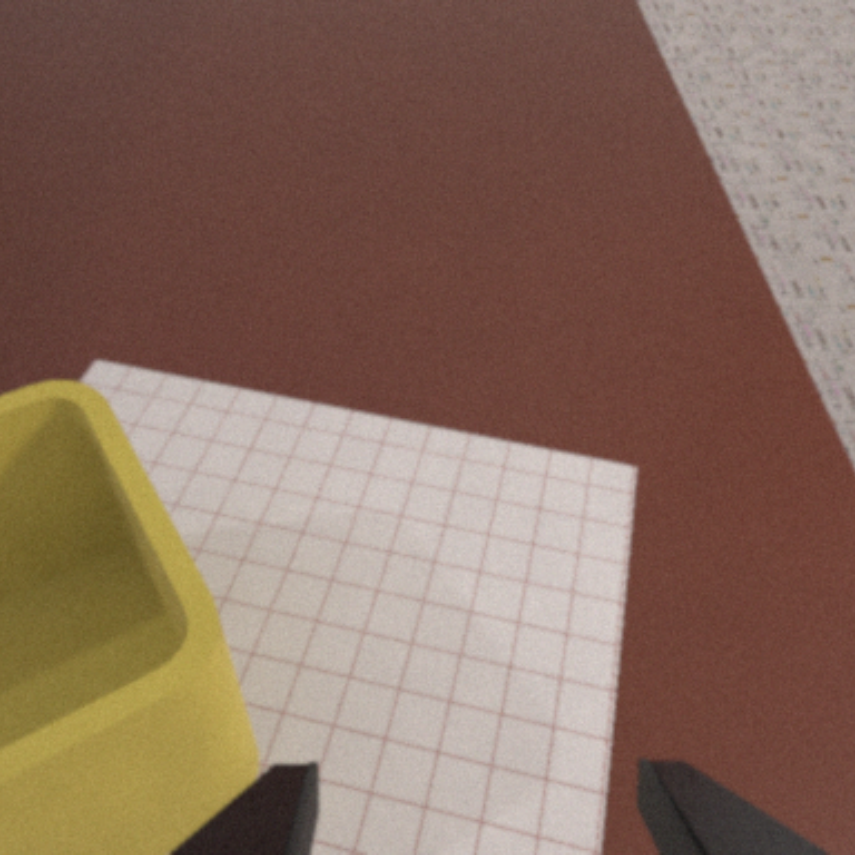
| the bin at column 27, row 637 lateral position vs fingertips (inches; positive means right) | -5 |
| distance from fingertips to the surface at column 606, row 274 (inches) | 12 |
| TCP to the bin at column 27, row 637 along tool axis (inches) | 5 |
